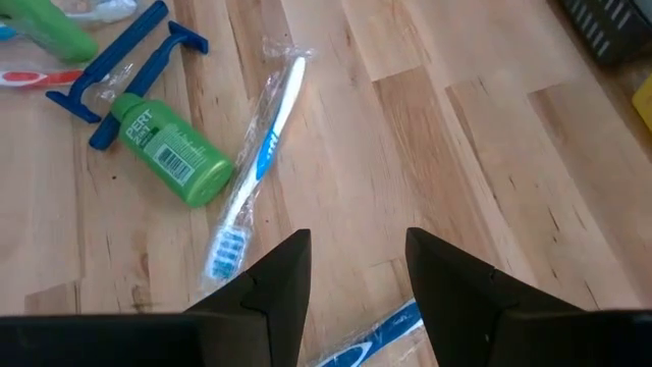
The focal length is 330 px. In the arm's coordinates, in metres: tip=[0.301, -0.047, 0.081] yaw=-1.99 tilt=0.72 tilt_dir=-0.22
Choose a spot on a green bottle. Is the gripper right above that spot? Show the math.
Green bottle: at (181, 157)
Where the gripper would land: (376, 266)
Offset right in the picture ≈ -0.116 m
Offset up in the picture ≈ 0.064 m
Picture right, in the arm's axes = (cos(yaw), sin(yaw)) = (cos(-1.99), sin(-1.99)) = (-0.407, -0.913)
Picture up, in the arm's axes = (-sin(yaw), cos(yaw)) = (0.913, -0.407)
Move = offset right * picture right + offset up * picture up = -0.116 * (-0.407, -0.913) + 0.064 * (0.913, -0.407) = (0.106, 0.080) m
Target = tip + move = (0.301, -0.047) + (0.106, 0.080) = (0.407, 0.033) m
Length of the move = sqrt(0.106^2 + 0.080^2) = 0.133 m
Lined up (within 0.02 m)? 0.133 >= 0.02, so no
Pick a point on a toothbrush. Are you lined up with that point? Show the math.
Toothbrush: at (231, 238)
Where the gripper would land: (376, 266)
Offset right in the picture ≈ -0.086 m
Offset up in the picture ≈ 0.015 m
Picture right, in the arm's axes = (cos(yaw), sin(yaw)) = (cos(-1.99), sin(-1.99)) = (-0.407, -0.913)
Picture up, in the arm's axes = (-sin(yaw), cos(yaw)) = (0.913, -0.407)
Move = offset right * picture right + offset up * picture up = -0.086 * (-0.407, -0.913) + 0.015 * (0.913, -0.407) = (0.049, 0.072) m
Target = tip + move = (0.301, -0.047) + (0.049, 0.072) = (0.350, 0.025) m
Length of the move = sqrt(0.049^2 + 0.072^2) = 0.087 m
Lined up (within 0.02 m)? 0.087 >= 0.02, so no
